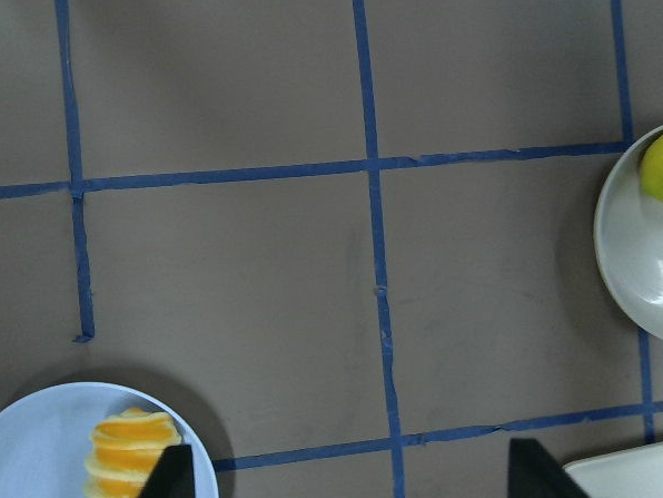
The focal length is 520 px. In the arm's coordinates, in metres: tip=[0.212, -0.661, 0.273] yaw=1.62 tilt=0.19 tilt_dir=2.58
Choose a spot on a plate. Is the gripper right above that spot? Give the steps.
Plate: at (21, 475)
Spot straight below the gripper: (289, 352)
Gap right in the image ≈ -0.216 m
Gap up in the image ≈ -0.090 m
Image right, in the arm's axes = (cos(yaw), sin(yaw)) = (cos(1.62), sin(1.62)) = (-0.049, 0.999)
Image up, in the arm's axes = (-sin(yaw), cos(yaw)) = (-0.999, -0.049)
Move = gap right · image right + gap up · image up = -0.216 · (-0.049, 0.999) + (-0.090) · (-0.999, -0.049) = (0.100, -0.211) m
Target = tip + move = (0.212, -0.661) + (0.100, -0.211) = (0.312, -0.872) m
Distance to move = √(0.100² + (-0.211)²) = 0.233 m
Lined up (within 0.02 m)? 0.233 ≥ 0.02, so no
